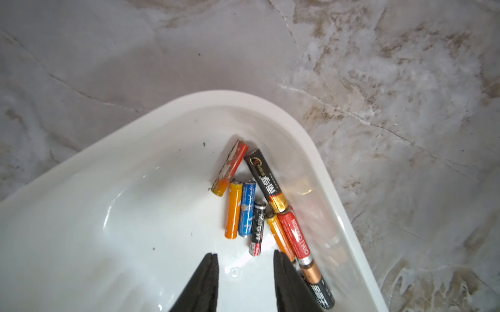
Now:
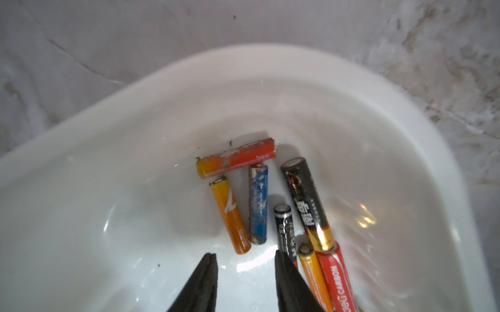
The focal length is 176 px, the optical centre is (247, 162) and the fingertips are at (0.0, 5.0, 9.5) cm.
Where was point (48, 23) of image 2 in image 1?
[48, 61]
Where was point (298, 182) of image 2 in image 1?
[260, 164]
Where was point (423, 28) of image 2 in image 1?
[324, 60]
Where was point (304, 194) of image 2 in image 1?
[264, 172]
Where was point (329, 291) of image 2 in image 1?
[289, 241]
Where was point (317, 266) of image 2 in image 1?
[279, 224]
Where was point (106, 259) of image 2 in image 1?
[106, 249]
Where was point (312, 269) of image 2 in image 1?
[276, 227]
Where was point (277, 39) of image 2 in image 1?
[231, 69]
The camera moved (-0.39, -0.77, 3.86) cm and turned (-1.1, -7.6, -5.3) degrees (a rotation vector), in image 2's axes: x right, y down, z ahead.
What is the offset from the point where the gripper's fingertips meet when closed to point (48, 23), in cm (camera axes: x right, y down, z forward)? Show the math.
Same point in image 1: (48, 61)
Lens distortion: small
Without the rotation = (48, 61) rotated by (1.1, 7.6, 5.3) degrees = (101, 54)
Disparity in x = 101 − 48 = 53 px
Pixels from centre = 101 − 247 = -146 px
Depth = (focal length × move right − pixels from centre × move ahead) / disparity = (176 × (-0.39) − (-146) × 3.86) / 53 = (-68.64 − (-563.56)) / 53 = 494.92 / 53 = 9.3 cm
Right of the camera ≈ -10.6 cm
Down from the camera ≈ -6.9 cm
From the fingertips = (right, down, depth) − fingertips = (-10.6, -6.9, 9.3) − (0.0, 5.0, 9.5) = (-10.6, -11.9, -0.2) cm
Is that point where the fingertips would close? no
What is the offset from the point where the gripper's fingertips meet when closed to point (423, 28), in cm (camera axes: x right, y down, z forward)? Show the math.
Same point in image 1: (324, 60)
Lens distortion: small
Without the rotation = (324, 60) rotated by (1.1, 7.6, 5.3) degrees = (365, 57)
Disparity in x = 365 − 423 = -58 px
Pixels from centre = 365 − 247 = 118 px
Depth = (focal length × move right − pixels from centre × move ahead) / disparity = (176 × (-0.39) − 118 × 3.86) / (-58) = (-68.64 − 455.48) / (-58) = -524.12 / (-58) = 9.0 cm
Right of the camera ≈ 9.1 cm
Down from the camera ≈ -6.5 cm
From the fingertips = (right, down, depth) − fingertips = (9.1, -6.5, 9.0) − (0.0, 5.0, 9.5) = (9.1, -11.5, -0.5) cm
Is that point where the fingertips would close? no
